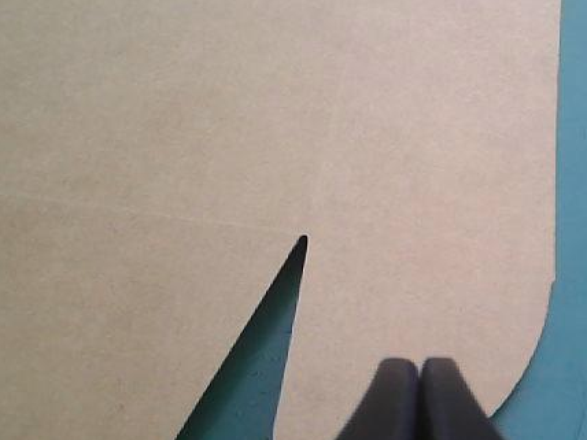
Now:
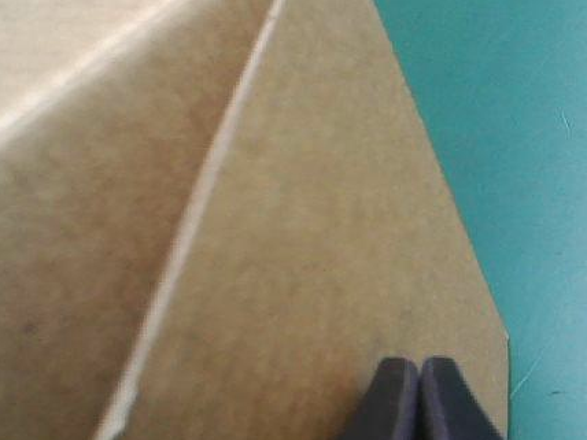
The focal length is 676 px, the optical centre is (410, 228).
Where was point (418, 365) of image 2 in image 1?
on the gripper
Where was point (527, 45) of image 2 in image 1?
out of view
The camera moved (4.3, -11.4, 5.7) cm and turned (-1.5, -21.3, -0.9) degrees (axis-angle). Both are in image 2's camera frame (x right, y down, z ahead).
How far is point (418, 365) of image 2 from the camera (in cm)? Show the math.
Same point in image 1: it moves with the camera, so can't triangulate
Depth by eye ≈ 14.7 cm
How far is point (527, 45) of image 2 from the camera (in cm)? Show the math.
Same point in image 1: out of view, so can't triangulate
Depth by eye ≈ 32.7 cm
